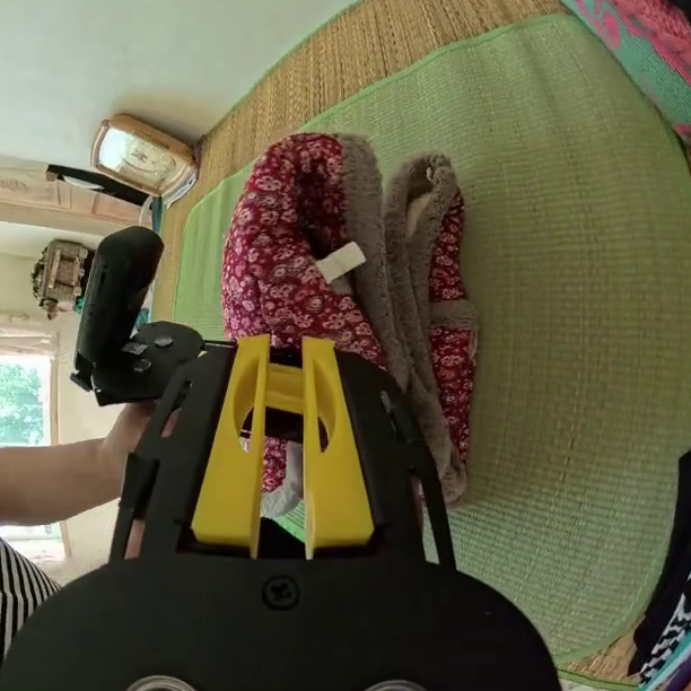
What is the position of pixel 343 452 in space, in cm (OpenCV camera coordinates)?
(0.0, 2.7, 7.8)

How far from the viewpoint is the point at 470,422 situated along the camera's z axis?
0.892ft

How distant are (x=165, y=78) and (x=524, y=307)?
2.743 feet

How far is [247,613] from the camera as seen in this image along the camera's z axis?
0.04 metres

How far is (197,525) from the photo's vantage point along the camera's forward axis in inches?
2.18

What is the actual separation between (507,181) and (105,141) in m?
0.99

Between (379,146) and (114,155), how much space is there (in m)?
0.86

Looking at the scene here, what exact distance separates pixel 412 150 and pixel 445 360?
0.786 ft

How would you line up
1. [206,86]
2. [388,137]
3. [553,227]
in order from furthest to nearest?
[206,86]
[388,137]
[553,227]

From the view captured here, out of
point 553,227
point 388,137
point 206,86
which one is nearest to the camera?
point 553,227

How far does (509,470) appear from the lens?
244 mm

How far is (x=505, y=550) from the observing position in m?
0.23

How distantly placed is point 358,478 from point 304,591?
0.03m

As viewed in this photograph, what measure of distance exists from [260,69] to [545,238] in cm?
68.5

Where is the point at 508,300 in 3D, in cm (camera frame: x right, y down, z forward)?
(14.3, -3.8, 26.0)

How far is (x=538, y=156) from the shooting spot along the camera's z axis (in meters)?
0.24

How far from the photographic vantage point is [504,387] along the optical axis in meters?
0.26

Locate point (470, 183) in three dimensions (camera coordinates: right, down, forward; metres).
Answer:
(0.128, -0.157, 0.283)

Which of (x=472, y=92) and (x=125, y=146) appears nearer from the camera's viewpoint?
(x=472, y=92)

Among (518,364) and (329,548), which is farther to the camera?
(518,364)

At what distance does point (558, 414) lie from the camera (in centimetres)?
22.5

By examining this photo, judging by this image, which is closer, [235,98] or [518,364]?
[518,364]

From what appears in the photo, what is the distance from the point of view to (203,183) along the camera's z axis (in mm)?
731
